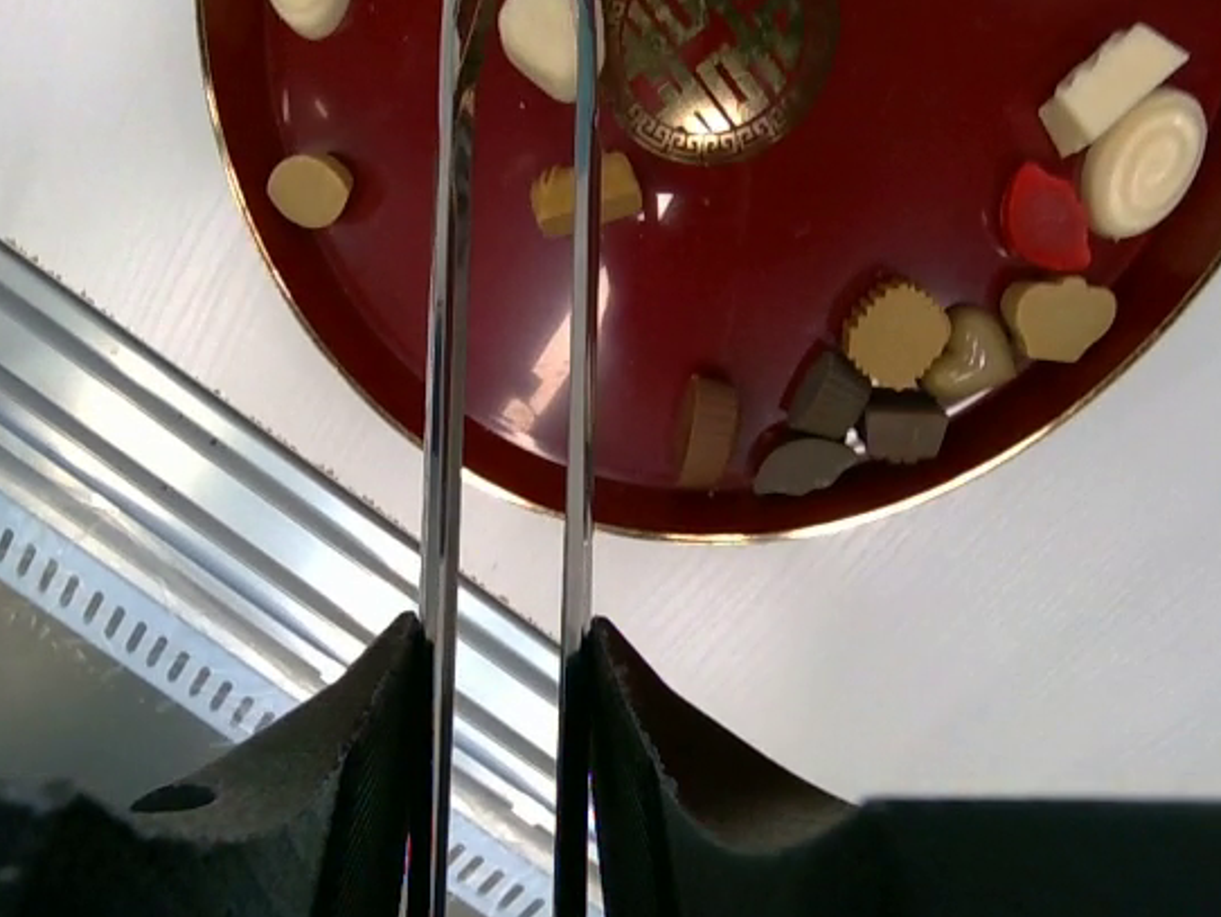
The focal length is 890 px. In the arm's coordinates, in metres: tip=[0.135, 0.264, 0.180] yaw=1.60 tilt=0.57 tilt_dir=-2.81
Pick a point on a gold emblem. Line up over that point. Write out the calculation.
Gold emblem: at (719, 50)
Going straight down, the gripper lands at: (605, 421)
Error right in the image ≈ 0.030 m
Error up in the image ≈ 0.113 m
Image right, in the arm's axes = (cos(yaw), sin(yaw)) = (cos(1.60), sin(1.60)) = (-0.029, 1.000)
Image up, in the arm's axes = (-sin(yaw), cos(yaw)) = (-1.000, -0.029)
Move = error right × image right + error up × image up = 0.030 × (-0.029, 1.000) + 0.113 × (-1.000, -0.029) = (-0.114, 0.027) m
Target = tip + move = (0.135, 0.264) + (-0.114, 0.027) = (0.021, 0.291) m
Length of the move = √((-0.114)² + 0.027²) = 0.117 m
Lined up already (within 0.02 m)? 0.117 ≥ 0.02, so no
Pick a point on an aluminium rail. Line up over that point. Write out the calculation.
Aluminium rail: at (134, 546)
Going straight down, the gripper lands at: (605, 421)
Error right in the image ≈ -0.190 m
Error up in the image ≈ -0.061 m
Image right, in the arm's axes = (cos(yaw), sin(yaw)) = (cos(1.60), sin(1.60)) = (-0.029, 1.000)
Image up, in the arm's axes = (-sin(yaw), cos(yaw)) = (-1.000, -0.029)
Move = error right × image right + error up × image up = -0.190 × (-0.029, 1.000) + (-0.061) × (-1.000, -0.029) = (0.067, -0.188) m
Target = tip + move = (0.135, 0.264) + (0.067, -0.188) = (0.202, 0.076) m
Length of the move = √(0.067² + (-0.188)²) = 0.200 m
Lined up already (within 0.02 m)? 0.200 ≥ 0.02, so no
